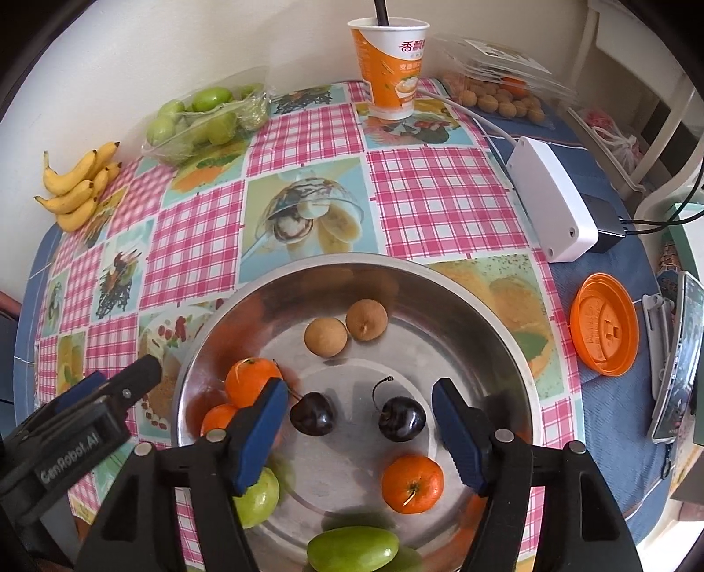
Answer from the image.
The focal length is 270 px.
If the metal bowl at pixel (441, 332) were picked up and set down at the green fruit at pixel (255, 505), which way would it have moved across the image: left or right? Left
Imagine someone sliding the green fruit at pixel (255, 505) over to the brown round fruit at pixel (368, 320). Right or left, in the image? Right
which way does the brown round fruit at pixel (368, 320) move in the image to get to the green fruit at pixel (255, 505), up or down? Down
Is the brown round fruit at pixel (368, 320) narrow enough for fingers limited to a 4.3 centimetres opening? Yes
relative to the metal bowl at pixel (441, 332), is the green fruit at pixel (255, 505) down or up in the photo Down
